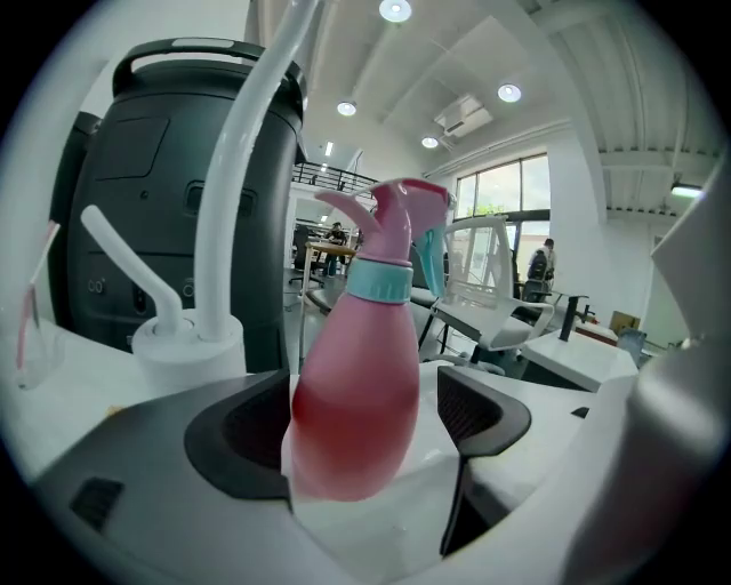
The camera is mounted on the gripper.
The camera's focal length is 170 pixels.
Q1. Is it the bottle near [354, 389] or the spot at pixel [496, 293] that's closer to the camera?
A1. The bottle near [354, 389]

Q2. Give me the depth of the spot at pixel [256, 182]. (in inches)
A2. Approx. 10.6 inches

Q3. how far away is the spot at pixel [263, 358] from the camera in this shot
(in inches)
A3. Approx. 14.4 inches

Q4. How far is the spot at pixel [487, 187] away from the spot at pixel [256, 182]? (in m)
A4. Approx. 6.922 metres

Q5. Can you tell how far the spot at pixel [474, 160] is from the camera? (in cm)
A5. Approx. 444.7 centimetres

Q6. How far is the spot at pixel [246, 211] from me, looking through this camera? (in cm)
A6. Approx. 27.0 centimetres

